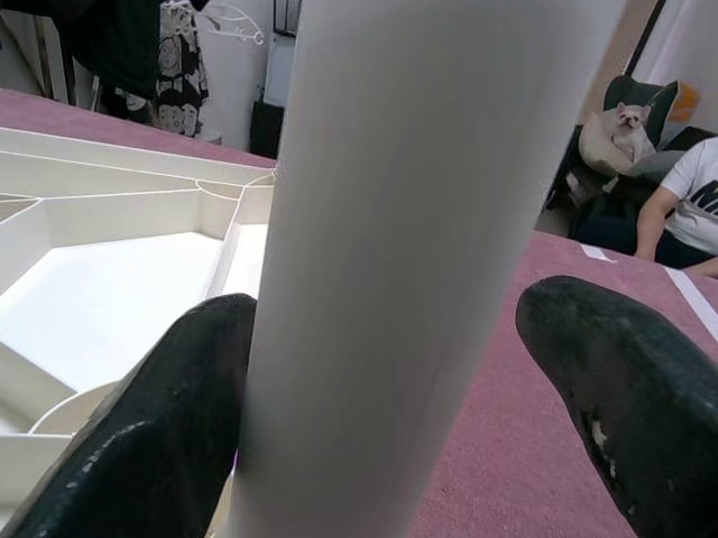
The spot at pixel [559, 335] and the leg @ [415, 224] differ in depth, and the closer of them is the leg @ [415, 224].
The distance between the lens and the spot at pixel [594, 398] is 7 cm.
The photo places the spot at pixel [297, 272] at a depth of 6 cm.
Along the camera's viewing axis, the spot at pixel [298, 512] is 8 cm out.
